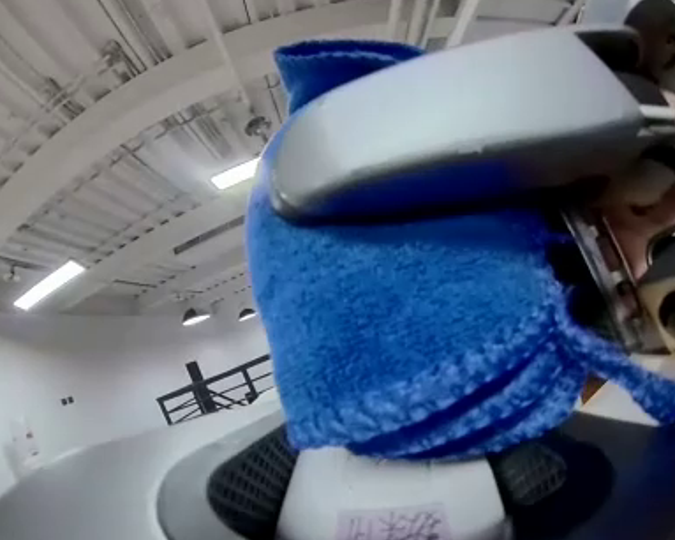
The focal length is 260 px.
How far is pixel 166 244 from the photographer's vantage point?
3.068 meters

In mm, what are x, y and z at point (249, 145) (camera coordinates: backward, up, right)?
(-2497, 1233, -905)

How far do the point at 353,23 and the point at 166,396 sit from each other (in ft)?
13.404

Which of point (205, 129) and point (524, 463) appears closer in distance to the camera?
point (524, 463)

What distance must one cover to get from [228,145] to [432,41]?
79.06 inches

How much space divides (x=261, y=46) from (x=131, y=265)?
3.072m

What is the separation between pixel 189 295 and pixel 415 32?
4.873 m

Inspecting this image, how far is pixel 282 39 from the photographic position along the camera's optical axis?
4.272ft

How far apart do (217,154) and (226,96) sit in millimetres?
702

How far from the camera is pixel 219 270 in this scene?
13.798 ft

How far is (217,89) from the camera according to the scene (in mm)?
1430

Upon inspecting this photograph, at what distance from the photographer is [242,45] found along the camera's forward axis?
1310mm

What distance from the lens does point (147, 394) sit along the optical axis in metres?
3.586

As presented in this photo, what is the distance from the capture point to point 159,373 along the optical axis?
393.3cm

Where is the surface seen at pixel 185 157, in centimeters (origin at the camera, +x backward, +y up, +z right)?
(-228.7, 104.0, -145.7)

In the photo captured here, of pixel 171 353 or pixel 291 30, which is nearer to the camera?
pixel 291 30

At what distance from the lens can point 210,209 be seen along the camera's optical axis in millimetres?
3030

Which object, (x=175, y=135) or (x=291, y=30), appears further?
(x=175, y=135)

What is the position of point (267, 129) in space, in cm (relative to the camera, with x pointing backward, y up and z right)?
(-175.0, 98.5, -51.9)

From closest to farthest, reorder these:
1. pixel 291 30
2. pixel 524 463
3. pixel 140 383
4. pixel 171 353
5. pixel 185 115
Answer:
pixel 524 463 < pixel 291 30 < pixel 185 115 < pixel 140 383 < pixel 171 353

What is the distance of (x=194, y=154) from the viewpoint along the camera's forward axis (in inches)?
90.20

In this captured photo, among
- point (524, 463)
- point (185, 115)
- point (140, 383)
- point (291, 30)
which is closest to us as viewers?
point (524, 463)

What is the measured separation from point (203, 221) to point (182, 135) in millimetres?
1210
